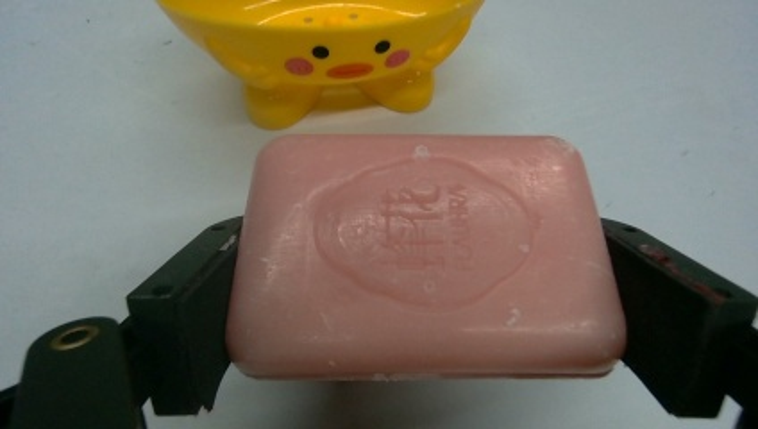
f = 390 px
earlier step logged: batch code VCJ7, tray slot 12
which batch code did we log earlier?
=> VCJ7
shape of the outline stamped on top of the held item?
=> Roughly oval
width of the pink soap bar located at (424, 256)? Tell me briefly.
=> Close to 2 in.
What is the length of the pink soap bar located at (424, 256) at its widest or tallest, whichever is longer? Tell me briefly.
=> It's about 3 in long.
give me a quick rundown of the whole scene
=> A dark gripper has its two jaws on either side of a pink bar of soap with a stamped mark on top. Behind it is a yellow dish with a duck-like face and little feet. Both are seen against a plain pale surface.
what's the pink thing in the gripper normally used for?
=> It is used with water for washing hands or the body.
